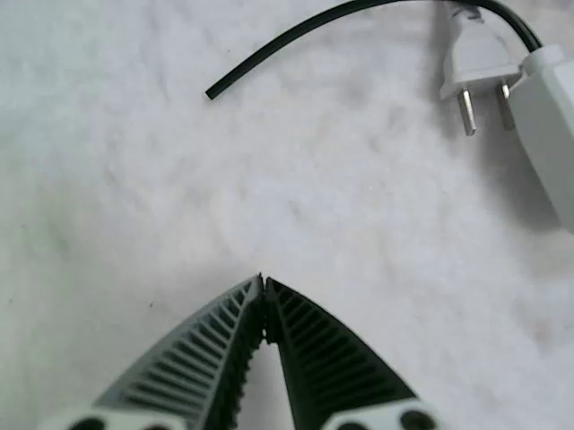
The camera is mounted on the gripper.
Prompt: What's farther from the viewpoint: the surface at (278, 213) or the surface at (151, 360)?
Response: the surface at (278, 213)

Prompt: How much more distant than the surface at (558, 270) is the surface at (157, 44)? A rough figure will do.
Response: 3 centimetres

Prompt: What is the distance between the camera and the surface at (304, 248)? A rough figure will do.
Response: 14 centimetres

